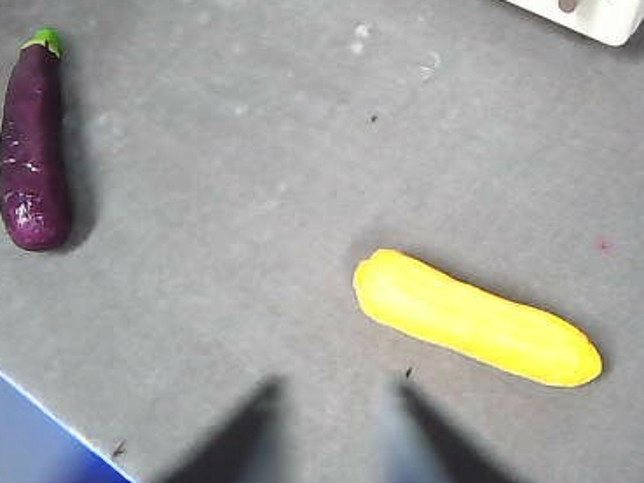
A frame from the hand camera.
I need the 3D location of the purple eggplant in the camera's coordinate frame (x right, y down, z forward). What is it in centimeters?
(-17.4, -2.8, 45.4)

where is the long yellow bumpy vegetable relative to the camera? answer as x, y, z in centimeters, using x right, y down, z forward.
(3.6, 2.8, 40.8)

